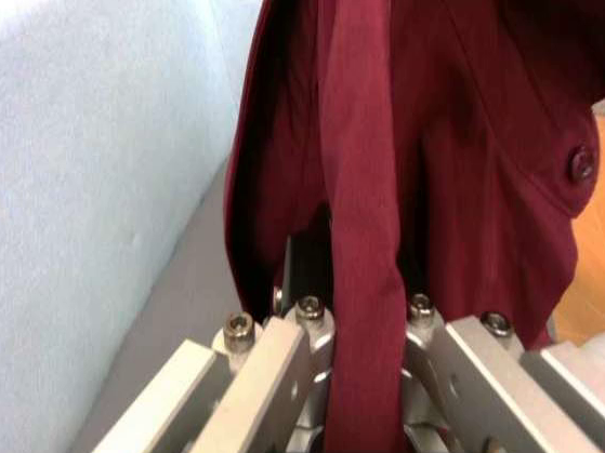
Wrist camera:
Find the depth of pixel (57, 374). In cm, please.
45.9 centimeters
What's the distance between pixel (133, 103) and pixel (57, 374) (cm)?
30.6 centimeters
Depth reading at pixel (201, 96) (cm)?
68.6 centimeters
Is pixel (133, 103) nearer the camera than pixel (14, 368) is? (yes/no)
no
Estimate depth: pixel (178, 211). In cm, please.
65.6 centimeters
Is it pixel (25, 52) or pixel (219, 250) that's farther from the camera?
pixel (219, 250)
